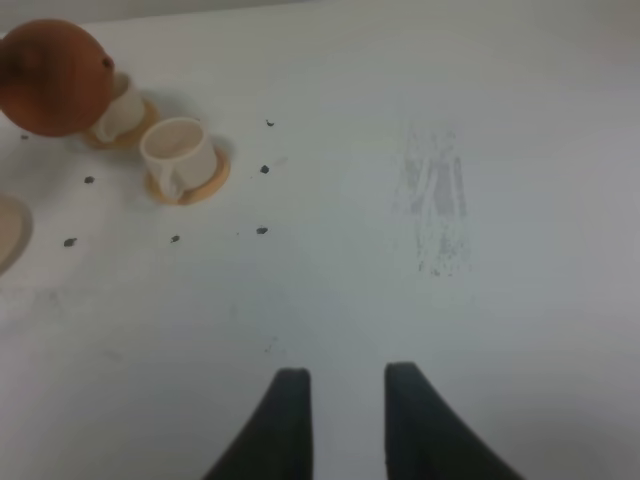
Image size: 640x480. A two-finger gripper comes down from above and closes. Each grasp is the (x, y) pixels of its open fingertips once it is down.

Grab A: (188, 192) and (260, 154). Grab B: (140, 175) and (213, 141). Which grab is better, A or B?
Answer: B

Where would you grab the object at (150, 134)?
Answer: [[138, 180], [227, 150]]

